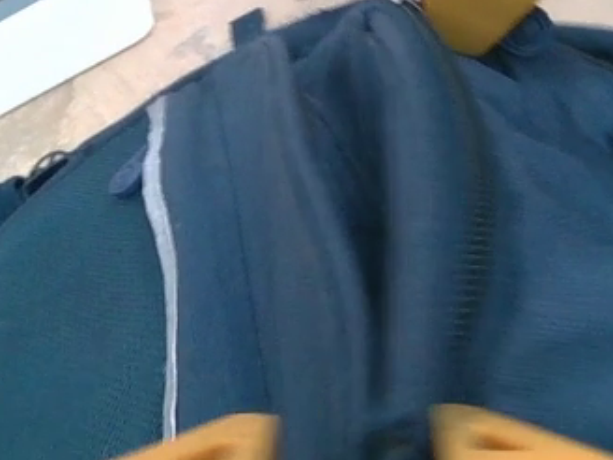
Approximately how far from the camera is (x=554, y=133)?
160 millimetres

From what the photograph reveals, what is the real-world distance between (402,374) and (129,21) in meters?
0.472

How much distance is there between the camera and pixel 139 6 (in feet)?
1.696

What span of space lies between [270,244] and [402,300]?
0.110 ft

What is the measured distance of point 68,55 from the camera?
0.519m

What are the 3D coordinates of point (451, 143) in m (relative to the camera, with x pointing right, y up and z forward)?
(0.024, 0.014, 0.117)

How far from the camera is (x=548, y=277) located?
117mm

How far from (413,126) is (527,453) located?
5.9 centimetres

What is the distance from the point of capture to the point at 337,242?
0.116m

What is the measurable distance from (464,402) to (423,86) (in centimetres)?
5.4

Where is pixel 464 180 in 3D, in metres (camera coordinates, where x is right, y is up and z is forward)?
(0.025, 0.008, 0.113)

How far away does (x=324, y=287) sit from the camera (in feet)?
0.365

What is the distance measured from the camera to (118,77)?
1.670 feet

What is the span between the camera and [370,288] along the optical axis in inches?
4.27

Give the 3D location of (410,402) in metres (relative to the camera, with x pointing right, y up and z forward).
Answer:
(0.013, -0.021, 0.092)

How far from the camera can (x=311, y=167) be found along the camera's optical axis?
0.128 metres

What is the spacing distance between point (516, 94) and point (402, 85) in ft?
0.181
